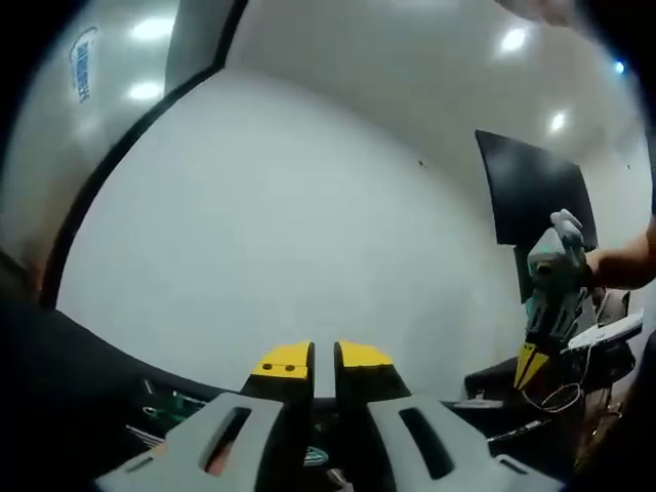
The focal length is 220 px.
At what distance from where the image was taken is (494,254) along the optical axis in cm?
175.5

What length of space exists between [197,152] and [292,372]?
2.968 ft

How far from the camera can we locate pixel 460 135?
1.347 metres

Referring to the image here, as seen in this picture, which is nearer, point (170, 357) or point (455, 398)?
point (170, 357)

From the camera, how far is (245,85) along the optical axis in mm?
977

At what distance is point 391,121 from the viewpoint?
1416 millimetres

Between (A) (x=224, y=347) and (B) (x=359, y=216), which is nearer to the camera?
(A) (x=224, y=347)

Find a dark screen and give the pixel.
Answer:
(532,189)

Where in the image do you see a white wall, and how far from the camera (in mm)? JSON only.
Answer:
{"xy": [287, 236], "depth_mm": 753}

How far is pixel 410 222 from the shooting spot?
1145mm

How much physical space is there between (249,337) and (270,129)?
905 millimetres

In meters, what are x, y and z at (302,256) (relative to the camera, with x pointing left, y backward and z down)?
(0.102, -0.753, 0.040)

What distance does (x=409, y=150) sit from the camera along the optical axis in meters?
1.560

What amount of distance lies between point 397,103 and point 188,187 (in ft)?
4.596

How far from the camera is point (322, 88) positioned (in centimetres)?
123.3

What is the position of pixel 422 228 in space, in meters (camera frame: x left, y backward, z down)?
(-0.529, -1.188, -0.100)

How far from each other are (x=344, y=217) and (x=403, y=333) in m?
0.558

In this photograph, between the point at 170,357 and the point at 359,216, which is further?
the point at 359,216

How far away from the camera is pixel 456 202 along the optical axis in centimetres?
161.7
